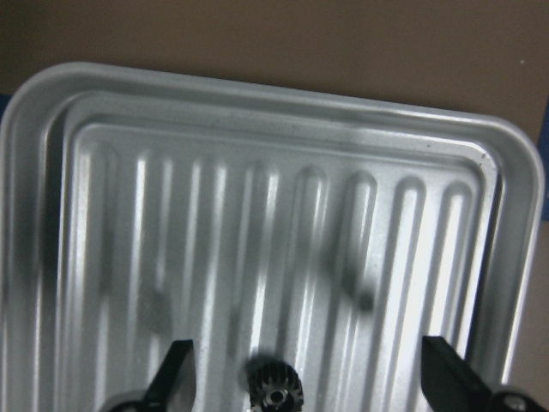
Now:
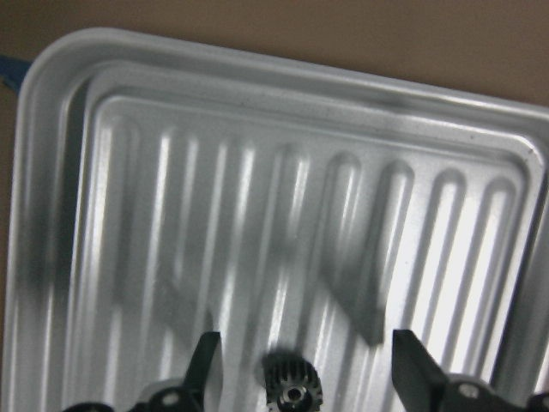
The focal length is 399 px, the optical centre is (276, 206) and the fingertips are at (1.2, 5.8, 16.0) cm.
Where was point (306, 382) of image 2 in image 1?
[287, 384]
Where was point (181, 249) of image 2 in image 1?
[162, 265]
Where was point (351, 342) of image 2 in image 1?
[328, 344]
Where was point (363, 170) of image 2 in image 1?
[329, 181]
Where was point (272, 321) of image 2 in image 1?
[252, 328]
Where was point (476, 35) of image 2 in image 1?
[426, 54]
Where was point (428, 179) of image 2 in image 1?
[390, 187]
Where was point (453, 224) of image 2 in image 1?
[416, 227]
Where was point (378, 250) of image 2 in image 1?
[349, 255]
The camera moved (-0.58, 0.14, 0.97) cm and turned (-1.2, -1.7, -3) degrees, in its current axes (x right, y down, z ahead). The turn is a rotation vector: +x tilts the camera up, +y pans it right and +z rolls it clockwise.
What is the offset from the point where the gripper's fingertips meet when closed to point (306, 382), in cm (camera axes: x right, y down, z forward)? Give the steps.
Same point in image 1: (287, 384)
Lens distortion: small
Corrected for the turn = (287, 384) rotated by (1.2, 1.7, 3) degrees = (290, 375)
Shift in x = 290 − 306 = -16 px
Pixels from centre = 290 − 276 = 14 px
Depth = (focal length × move right − pixels from centre × move ahead) / shift = (399 × (-0.58) − 14 × 0.97) / (-16) = (-231.42 − 13.58) / (-16) = -245 / (-16) = 15.3 cm
Right of the camera = (x − centre x) × depth / focal length = (306 − 276) × 15.3 / 399 = 1.2 cm
Down from the camera = (y − centre y) × depth / focal length = (382 − 206) × 15.3 / 399 = 6.7 cm
From the fingertips = (right, down, depth) − fingertips = (1.2, 6.7, 15.3) − (1.2, 5.8, 16.0) = (0.0, 0.9, -0.7) cm
If I closed now, would that point be between the fingertips? yes
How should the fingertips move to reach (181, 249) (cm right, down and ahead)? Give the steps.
Same point in image 1: (162, 265)
Lens distortion: small
Corrected for the turn = (162, 265) rotated by (1.2, 1.7, 3) degrees = (172, 250)
Shift in x = 172 − 181 = -9 px, too small to triangulate
Depth by eye ≈ 15.0 cm
Right of the camera = (x − centre x) × depth / focal length = (181 − 276) × 15.0 / 399 = -3.6 cm
Down from the camera = (y − centre y) × depth / focal length = (249 − 206) × 15.0 / 399 = 1.6 cm
From the fingertips = (right, down, depth) − fingertips = (-3.6, 1.6, 15.0) − (1.2, 5.8, 16.0) = (-4.8, -4.2, -1.0) cm
If I closed now, would that point be between the fingertips? no
